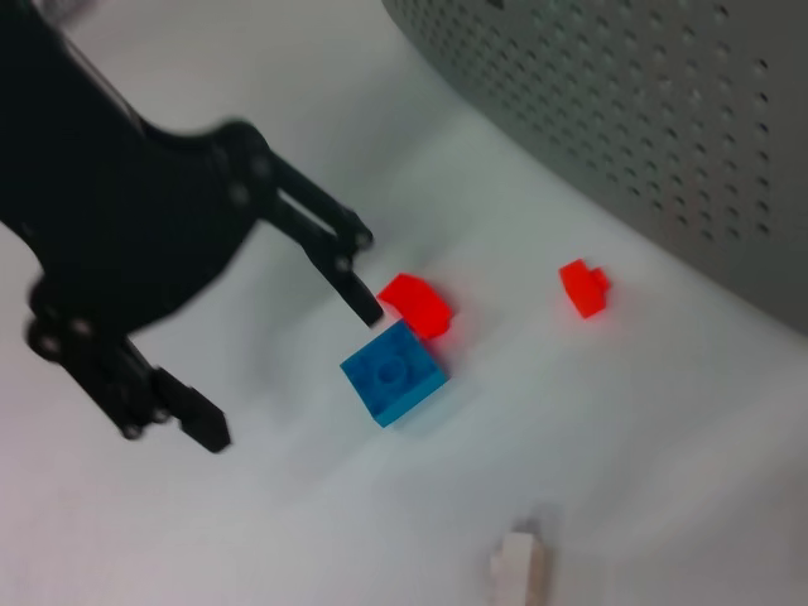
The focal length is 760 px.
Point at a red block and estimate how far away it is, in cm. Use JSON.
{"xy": [418, 303], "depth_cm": 30.8}
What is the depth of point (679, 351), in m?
0.272
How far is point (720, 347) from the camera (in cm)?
26.7
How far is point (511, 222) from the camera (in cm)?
32.8
